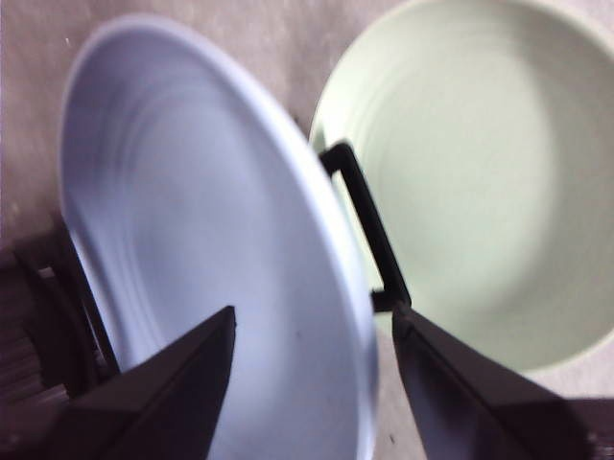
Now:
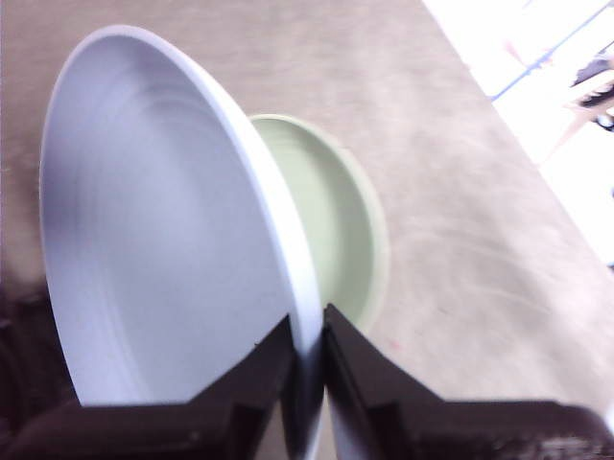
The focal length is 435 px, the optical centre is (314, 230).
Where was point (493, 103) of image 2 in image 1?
out of view
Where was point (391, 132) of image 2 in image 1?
hidden
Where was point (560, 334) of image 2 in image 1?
out of view
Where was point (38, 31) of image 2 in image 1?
out of view
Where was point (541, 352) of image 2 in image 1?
out of view
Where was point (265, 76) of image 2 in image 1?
out of view
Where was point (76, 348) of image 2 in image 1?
hidden
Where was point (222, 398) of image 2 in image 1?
on the gripper
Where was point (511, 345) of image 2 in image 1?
out of view
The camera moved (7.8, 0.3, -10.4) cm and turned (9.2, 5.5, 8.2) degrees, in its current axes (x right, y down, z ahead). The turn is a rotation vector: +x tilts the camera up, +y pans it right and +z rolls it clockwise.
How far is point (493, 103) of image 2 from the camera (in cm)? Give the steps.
Match in image 1: out of view, so can't triangulate
Estimated depth ~ 78.1 cm
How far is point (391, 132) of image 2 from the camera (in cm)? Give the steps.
Match in image 1: hidden, so can't triangulate
Estimated depth ~ 62.8 cm
